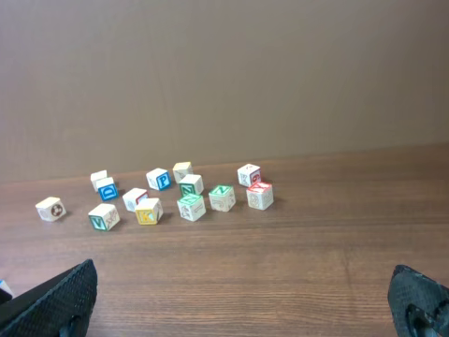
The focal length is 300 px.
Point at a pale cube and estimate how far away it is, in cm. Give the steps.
Location: (191, 204)
Opposite edges: (189, 194), (194, 220)
Apparent size = sqrt((194 - 189)^2 + (220 - 194)^2) = 26 px
Actual size: about 4.1 cm
Distance = focal length * actual size / apparent size = 300 * 4.1 / 26 = 47.3 cm
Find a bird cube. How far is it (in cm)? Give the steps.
Location: (51, 210)
Opposite edges: (39, 215), (61, 203)
Apparent size = sqrt((61 - 39)^2 + (215 - 203)^2) = 25 px
Actual size: about 4.1 cm
Distance = focal length * actual size / apparent size = 300 * 4.1 / 25 = 49.2 cm
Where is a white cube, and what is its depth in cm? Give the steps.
Location: (137, 195)
Opposite edges: (125, 206), (142, 189)
Apparent size = sqrt((142 - 125)^2 + (206 - 189)^2) = 24 px
Actual size: about 3.9 cm
Distance = focal length * actual size / apparent size = 300 * 3.9 / 24 = 48.8 cm
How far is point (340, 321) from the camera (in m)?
0.280
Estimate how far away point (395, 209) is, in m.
0.420
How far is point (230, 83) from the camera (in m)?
0.583
